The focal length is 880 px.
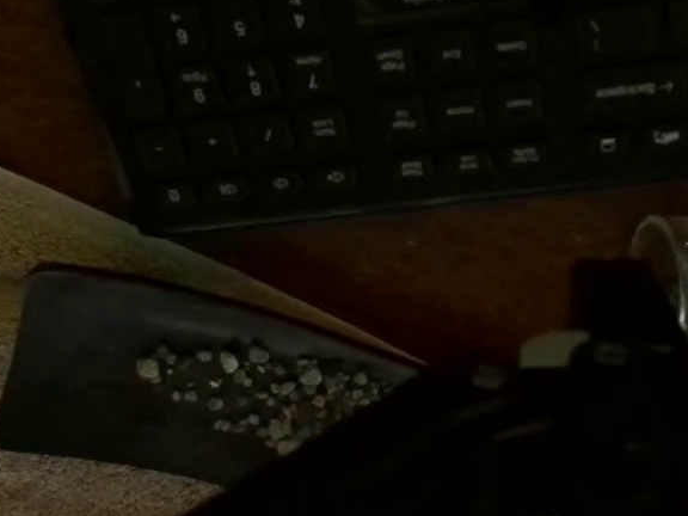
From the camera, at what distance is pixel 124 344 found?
361 mm

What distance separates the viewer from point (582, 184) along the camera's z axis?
28.9 centimetres

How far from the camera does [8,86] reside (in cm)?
32.5

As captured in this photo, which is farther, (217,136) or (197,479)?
(197,479)

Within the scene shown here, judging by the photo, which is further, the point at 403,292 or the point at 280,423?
the point at 280,423

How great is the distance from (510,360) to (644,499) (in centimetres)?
28.1

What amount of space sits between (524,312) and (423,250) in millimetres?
50

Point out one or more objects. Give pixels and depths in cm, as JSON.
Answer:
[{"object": "keyboard", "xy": [561, 18], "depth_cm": 26.1}]

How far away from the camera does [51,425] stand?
1.226 feet

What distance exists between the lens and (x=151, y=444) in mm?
391

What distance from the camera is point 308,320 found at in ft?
1.178

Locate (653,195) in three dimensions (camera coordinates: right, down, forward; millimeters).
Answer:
(113, -23, 308)

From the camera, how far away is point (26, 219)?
35.0 centimetres

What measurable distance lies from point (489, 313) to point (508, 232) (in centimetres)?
4.0

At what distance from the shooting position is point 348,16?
10.70 inches

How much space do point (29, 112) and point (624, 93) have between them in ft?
0.688

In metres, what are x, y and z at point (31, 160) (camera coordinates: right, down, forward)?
(-0.115, -0.037, 0.341)

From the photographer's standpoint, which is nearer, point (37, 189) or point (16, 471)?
point (37, 189)
